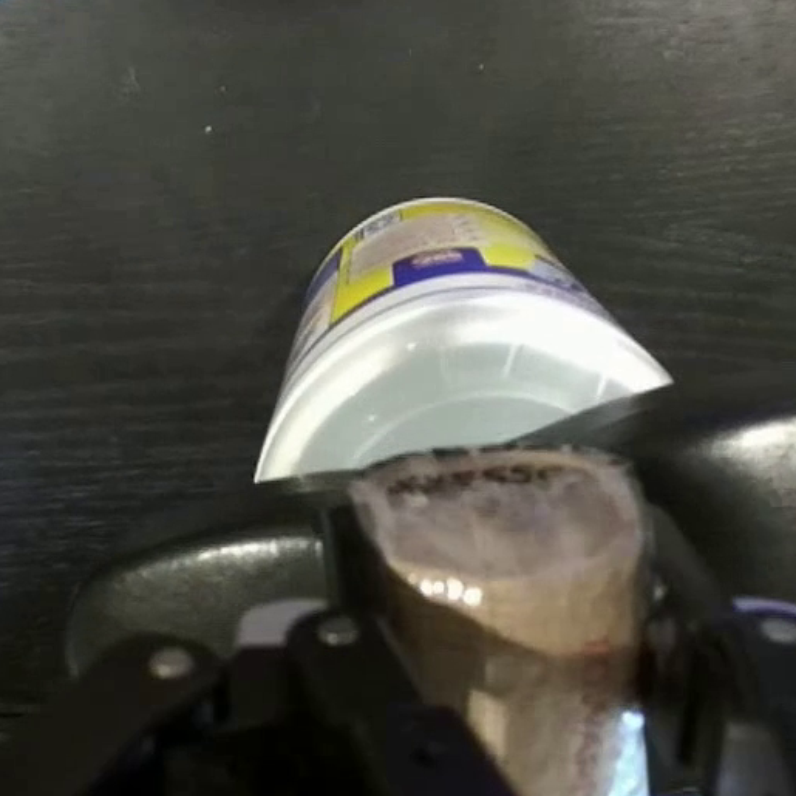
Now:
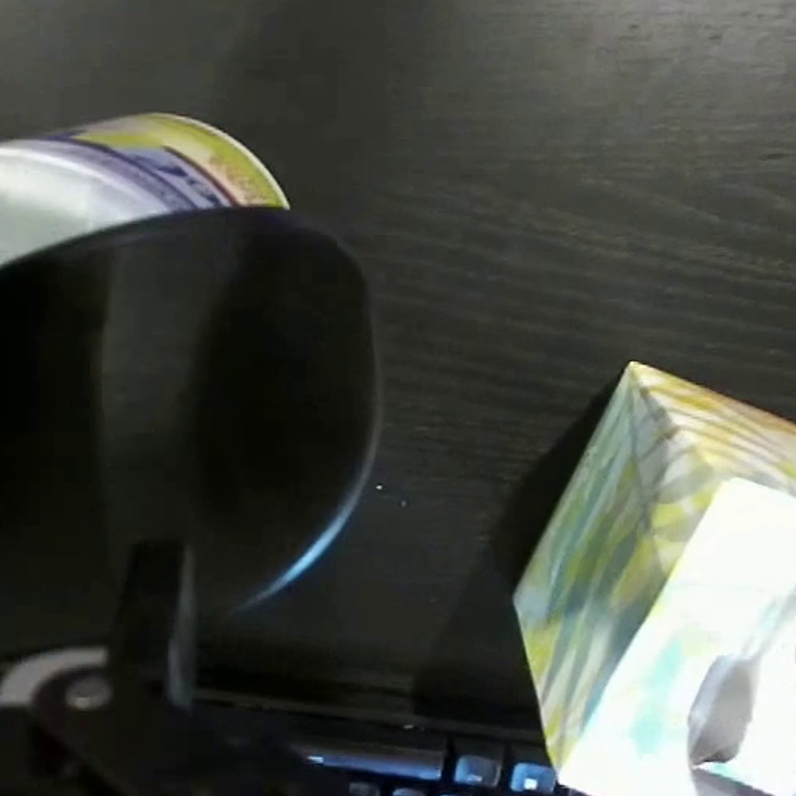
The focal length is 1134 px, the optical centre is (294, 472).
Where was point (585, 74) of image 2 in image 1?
out of view
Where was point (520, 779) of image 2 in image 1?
out of view
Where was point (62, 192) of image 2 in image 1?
[554, 339]
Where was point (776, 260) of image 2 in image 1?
out of view
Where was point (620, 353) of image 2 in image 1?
out of view
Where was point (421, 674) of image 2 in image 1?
hidden
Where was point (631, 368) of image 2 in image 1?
out of view
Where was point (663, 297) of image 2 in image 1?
out of view
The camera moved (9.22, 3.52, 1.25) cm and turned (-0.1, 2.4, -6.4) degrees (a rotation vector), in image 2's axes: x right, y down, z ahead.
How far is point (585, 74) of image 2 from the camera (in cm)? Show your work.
In image 1: out of view, so can't triangulate
Estimated depth ≈ 40.6 cm
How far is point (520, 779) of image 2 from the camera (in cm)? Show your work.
In image 1: out of view, so can't triangulate
Estimated depth ≈ 46.6 cm
